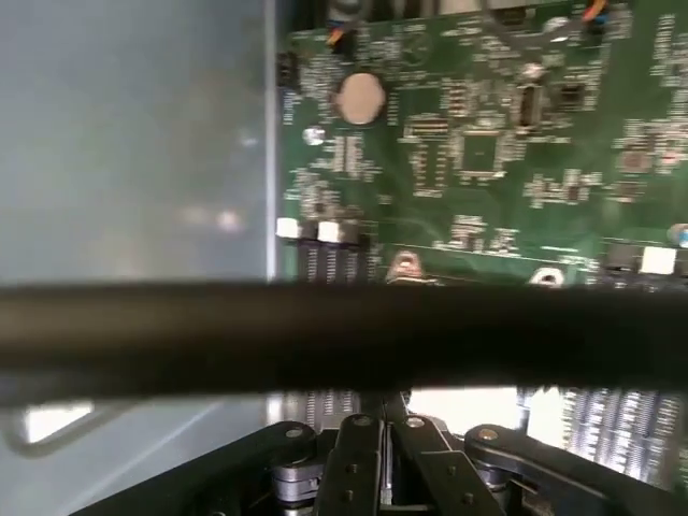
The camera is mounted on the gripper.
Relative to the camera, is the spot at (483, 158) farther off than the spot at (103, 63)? Yes
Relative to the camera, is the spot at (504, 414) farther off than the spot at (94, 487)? Yes
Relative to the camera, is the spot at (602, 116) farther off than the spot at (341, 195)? No
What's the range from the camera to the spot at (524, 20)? 5.8 inches
